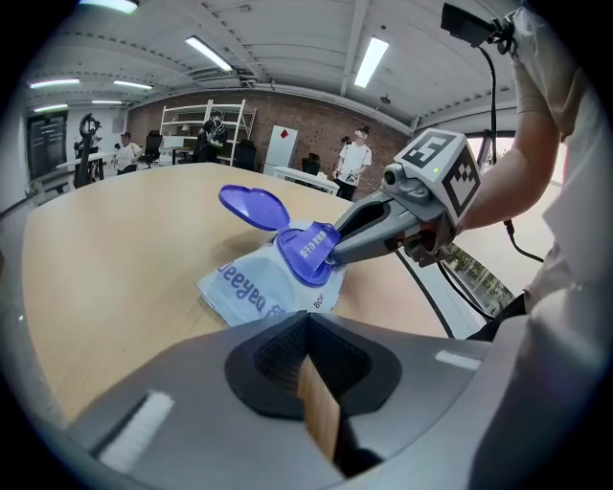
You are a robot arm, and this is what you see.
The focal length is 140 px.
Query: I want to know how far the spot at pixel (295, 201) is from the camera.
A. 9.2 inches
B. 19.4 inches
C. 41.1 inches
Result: B
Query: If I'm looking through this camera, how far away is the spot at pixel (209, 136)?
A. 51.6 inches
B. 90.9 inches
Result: B
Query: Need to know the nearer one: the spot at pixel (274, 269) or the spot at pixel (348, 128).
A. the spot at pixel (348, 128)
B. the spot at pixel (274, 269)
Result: B
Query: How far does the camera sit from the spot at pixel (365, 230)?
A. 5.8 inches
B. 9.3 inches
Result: A
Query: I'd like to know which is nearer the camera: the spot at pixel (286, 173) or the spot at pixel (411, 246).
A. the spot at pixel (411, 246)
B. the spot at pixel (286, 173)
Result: A
